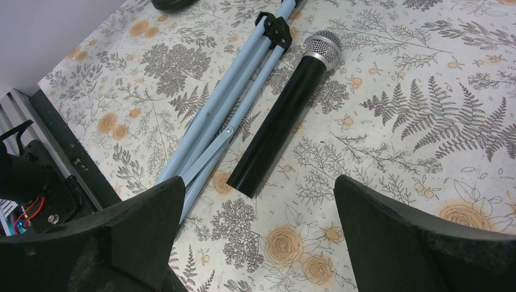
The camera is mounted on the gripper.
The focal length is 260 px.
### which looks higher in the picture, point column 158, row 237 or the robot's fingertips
the robot's fingertips

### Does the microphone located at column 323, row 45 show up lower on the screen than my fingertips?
no

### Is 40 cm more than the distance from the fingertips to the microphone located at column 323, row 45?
yes

